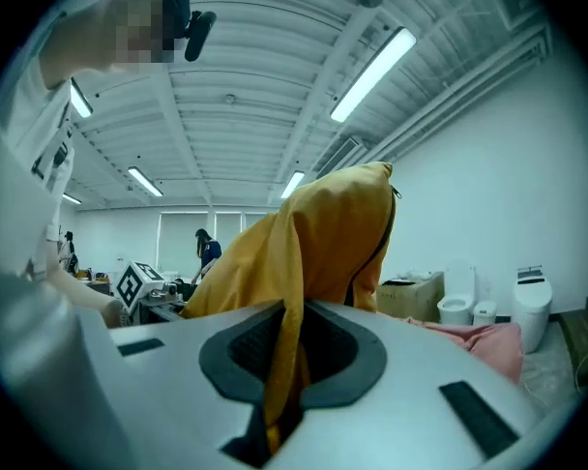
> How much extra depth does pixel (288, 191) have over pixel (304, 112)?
Estimated 184 cm.
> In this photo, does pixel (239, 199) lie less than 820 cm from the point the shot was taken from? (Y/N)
Y
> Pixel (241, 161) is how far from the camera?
Somewhere near 256 cm.
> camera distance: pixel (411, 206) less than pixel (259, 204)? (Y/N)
Y
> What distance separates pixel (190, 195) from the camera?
371 cm, roughly.
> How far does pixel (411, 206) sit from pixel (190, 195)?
They're about 522 cm apart.
